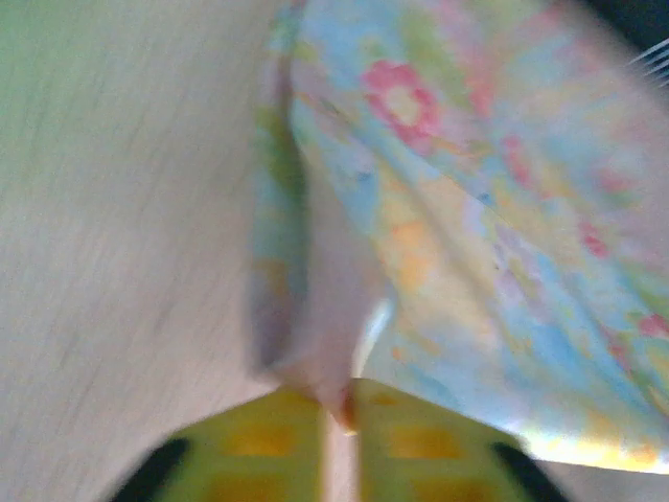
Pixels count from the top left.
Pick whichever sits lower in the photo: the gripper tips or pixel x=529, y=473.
Pixel x=529, y=473 is lower in the photo.

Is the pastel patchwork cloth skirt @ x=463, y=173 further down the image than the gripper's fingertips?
No.

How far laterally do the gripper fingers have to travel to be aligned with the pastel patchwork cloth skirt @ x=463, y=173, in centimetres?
Just about 8.9 cm right.

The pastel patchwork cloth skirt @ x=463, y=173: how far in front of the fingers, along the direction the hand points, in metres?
That'd be 0.225 m.

